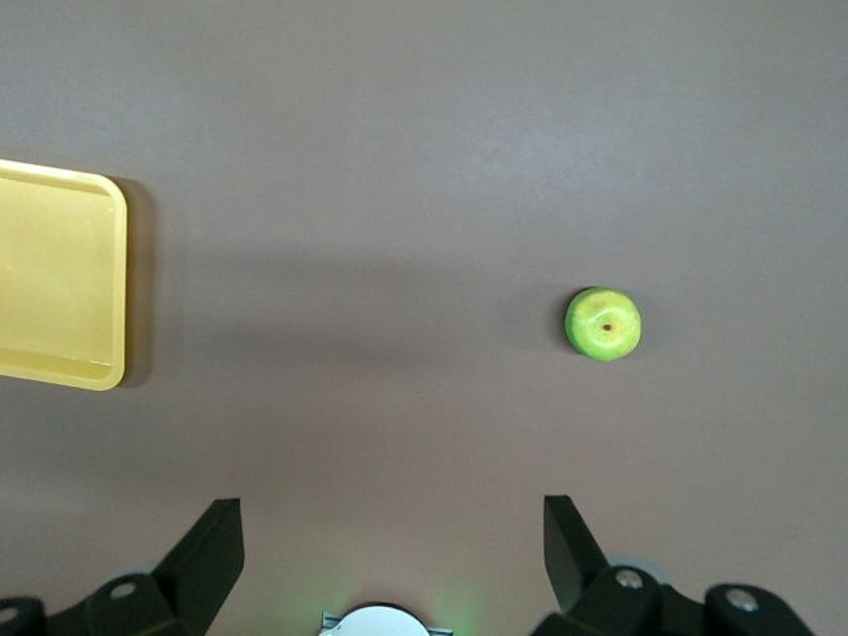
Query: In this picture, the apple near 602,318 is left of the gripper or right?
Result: Right
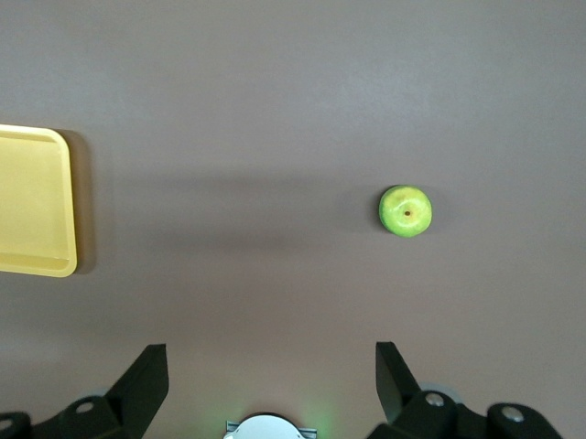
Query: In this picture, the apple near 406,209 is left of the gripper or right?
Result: Right
